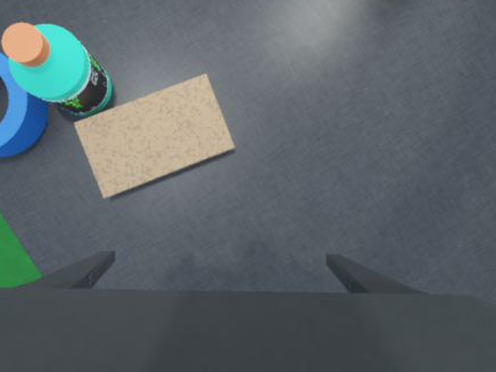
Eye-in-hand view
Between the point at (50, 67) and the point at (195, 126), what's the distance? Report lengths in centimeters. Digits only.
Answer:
15
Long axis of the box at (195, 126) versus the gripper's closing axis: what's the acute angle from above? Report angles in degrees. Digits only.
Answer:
22
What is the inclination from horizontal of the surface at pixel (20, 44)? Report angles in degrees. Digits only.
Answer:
0
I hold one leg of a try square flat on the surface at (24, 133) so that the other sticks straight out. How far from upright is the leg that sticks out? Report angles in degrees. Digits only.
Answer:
90
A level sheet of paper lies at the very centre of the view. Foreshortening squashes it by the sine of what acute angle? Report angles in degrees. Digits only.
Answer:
81
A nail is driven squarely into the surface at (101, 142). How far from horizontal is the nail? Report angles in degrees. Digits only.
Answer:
90
